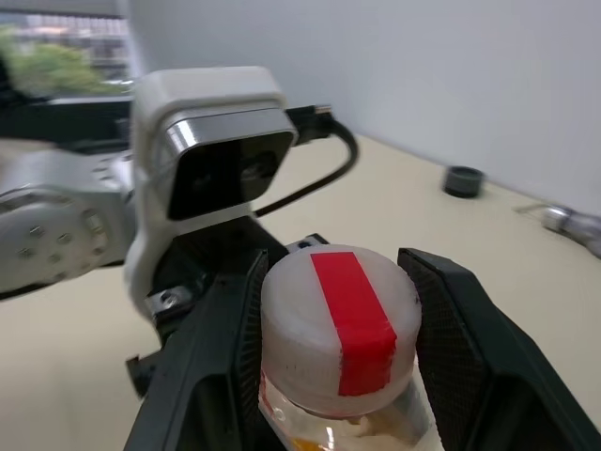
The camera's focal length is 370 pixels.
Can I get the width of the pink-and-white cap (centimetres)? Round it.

3 cm.

